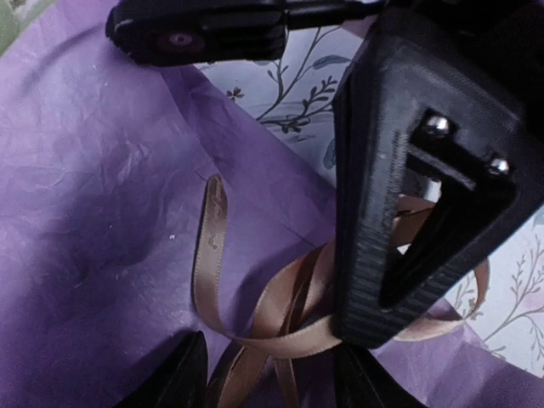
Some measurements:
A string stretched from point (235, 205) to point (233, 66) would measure 9.2 centimeters.
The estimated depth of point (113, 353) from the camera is 8.2 centimeters.
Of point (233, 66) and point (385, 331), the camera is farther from point (233, 66).
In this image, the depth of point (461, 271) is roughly 6.6 centimeters.
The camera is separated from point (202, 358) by 8.9 centimeters.
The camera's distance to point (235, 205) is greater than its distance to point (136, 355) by 3.7 centimeters.
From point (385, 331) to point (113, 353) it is 9.0 centimeters.
